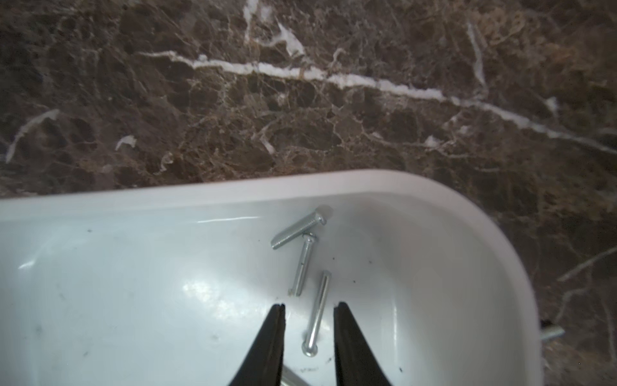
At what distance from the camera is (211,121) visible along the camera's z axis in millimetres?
124

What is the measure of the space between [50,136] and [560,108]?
29.2cm

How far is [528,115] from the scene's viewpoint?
0.124 m

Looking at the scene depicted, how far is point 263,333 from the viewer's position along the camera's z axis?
0.249 ft

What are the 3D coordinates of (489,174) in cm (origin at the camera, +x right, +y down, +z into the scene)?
(10.6, -1.1, 12.5)

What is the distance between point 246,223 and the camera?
0.123 m

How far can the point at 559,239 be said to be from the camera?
4.98 inches

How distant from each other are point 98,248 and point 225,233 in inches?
2.91

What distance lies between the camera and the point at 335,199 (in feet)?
0.403

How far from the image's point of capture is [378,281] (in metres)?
0.125

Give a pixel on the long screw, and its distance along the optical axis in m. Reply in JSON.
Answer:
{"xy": [317, 311], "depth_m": 0.125}

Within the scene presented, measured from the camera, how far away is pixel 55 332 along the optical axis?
12.6 cm

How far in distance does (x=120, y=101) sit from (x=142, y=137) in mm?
22

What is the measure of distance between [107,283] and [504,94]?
0.249 m

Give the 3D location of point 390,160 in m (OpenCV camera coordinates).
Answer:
(0.049, -0.018, 0.125)
